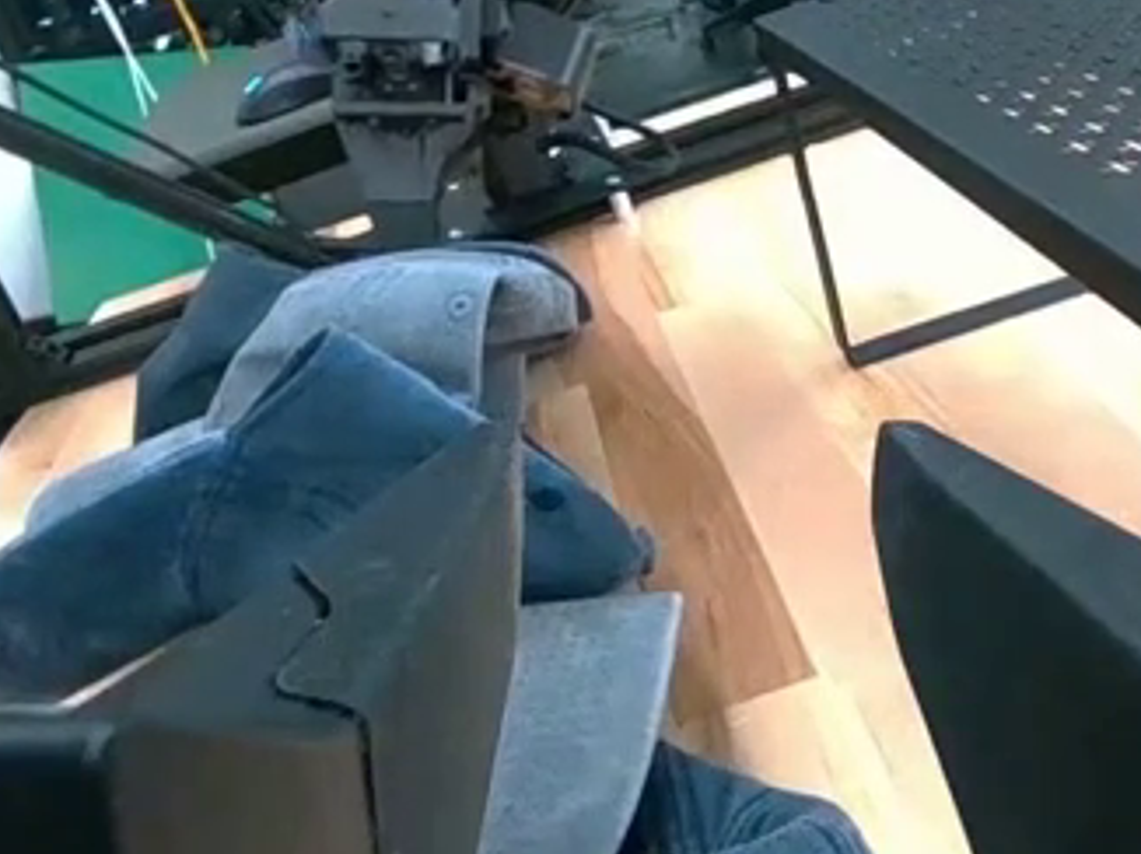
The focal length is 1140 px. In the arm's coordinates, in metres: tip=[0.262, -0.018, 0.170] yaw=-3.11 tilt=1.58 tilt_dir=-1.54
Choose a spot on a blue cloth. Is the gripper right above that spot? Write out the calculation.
Blue cloth: pixel (131, 568)
Where the gripper would land: (800, 723)
Offset right in the image ≈ -0.182 m
Offset up in the image ≈ 0.180 m
Image right, in the arm's axes = (cos(yaw), sin(yaw)) = (cos(-3.11), sin(-3.11)) = (-1.000, -0.032)
Image up, in the arm's axes = (-sin(yaw), cos(yaw)) = (0.032, -1.000)
Move = offset right × image right + offset up × image up = -0.182 × (-1.000, -0.032) + 0.180 × (0.032, -1.000) = (0.188, -0.174) m
Target = tip + move = (0.262, -0.018) + (0.188, -0.174) = (0.450, -0.192) m
Distance to move = √(0.188² + (-0.174)²) = 0.256 m
Lined up (within 0.02 m)? 0.256 ≥ 0.02, so no
